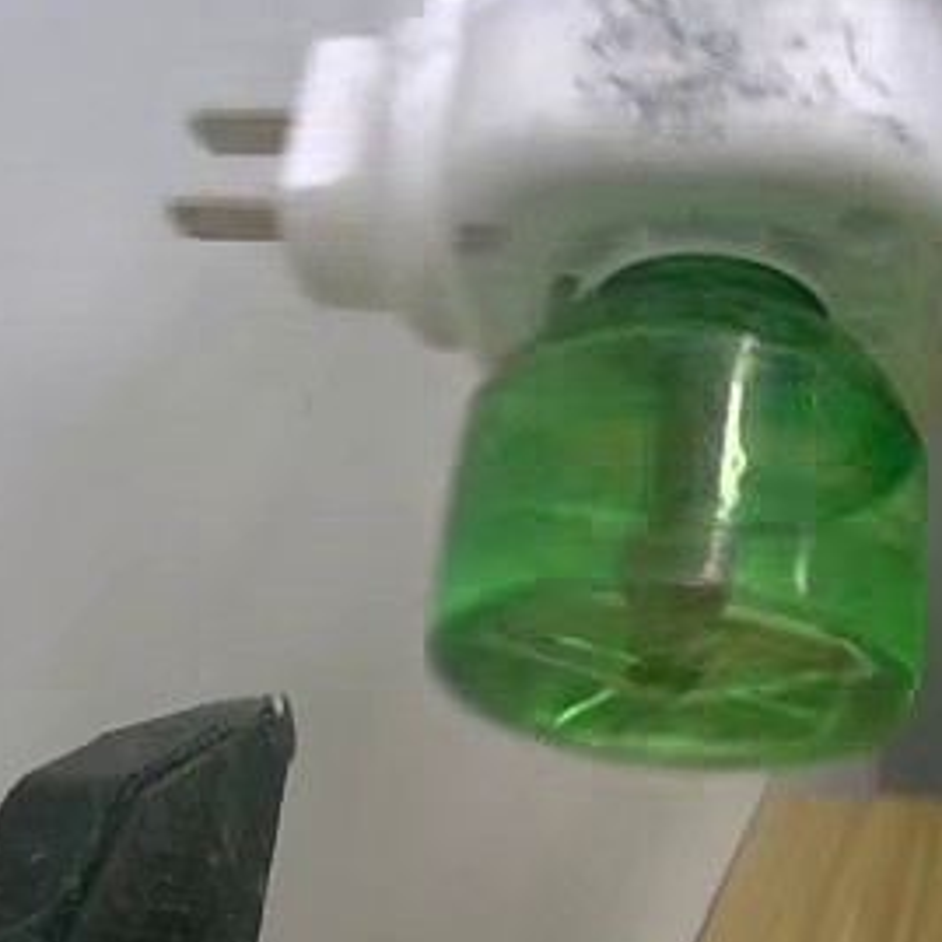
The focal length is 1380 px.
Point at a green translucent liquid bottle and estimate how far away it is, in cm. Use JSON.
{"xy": [691, 485], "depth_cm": 10.1}
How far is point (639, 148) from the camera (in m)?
0.10
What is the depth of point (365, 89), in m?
0.12
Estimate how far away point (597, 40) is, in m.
0.10
